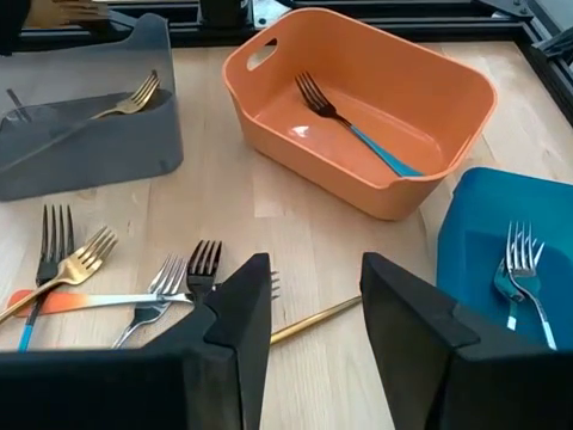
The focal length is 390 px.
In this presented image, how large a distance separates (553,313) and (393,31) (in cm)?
35.7

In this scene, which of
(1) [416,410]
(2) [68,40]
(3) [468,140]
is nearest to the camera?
(1) [416,410]

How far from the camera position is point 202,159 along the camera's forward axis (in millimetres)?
370

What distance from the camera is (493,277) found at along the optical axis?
309 mm

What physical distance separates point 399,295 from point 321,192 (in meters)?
0.28

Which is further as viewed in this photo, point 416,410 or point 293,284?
point 293,284

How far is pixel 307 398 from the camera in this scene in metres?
0.26

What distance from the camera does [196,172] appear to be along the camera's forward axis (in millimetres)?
360

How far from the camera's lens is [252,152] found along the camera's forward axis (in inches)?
14.83

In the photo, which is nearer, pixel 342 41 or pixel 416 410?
pixel 416 410

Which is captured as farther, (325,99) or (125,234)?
(325,99)

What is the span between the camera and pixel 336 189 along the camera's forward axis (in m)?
0.33

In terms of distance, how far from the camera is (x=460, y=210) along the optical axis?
0.910 feet

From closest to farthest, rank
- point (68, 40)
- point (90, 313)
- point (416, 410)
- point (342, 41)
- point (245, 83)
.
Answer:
point (416, 410)
point (90, 313)
point (245, 83)
point (342, 41)
point (68, 40)

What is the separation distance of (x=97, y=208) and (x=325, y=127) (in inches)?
8.97

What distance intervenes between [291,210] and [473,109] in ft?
0.58

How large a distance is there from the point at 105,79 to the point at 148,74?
0.04 metres

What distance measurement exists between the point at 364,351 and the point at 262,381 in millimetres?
207

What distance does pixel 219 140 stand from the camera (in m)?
0.39

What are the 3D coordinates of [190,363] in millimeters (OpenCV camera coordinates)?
(-10, 15, 39)

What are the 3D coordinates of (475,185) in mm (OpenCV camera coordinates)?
(142, -22, 296)

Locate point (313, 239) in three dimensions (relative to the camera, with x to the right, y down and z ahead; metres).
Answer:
(0.022, 0.020, 0.325)

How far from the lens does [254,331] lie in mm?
73
